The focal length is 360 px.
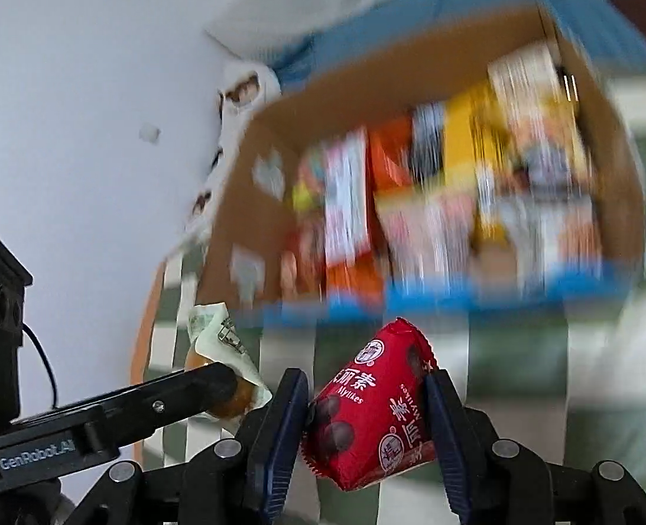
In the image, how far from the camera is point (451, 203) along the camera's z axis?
0.287 metres

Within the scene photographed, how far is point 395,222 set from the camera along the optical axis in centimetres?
31.4

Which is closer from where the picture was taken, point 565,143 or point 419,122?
point 565,143

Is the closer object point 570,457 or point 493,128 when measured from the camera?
point 570,457

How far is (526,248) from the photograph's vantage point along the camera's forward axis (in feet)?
0.827

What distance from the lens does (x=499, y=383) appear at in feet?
0.859

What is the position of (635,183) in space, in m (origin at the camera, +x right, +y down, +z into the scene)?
(0.185, -0.052, 0.155)

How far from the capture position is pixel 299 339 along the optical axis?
0.413m

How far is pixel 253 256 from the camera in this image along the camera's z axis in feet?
1.391

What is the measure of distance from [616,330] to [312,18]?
1.877 meters

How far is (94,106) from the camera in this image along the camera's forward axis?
1064 millimetres

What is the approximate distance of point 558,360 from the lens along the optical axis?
236 mm

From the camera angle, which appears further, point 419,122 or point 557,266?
point 419,122

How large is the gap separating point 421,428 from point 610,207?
0.228m

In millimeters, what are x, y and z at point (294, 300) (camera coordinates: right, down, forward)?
(-33, 43, 417)

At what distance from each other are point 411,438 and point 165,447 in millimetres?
591

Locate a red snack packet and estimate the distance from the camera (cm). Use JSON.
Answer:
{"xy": [371, 416], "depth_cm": 9.8}

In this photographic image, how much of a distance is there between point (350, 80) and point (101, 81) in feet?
4.073
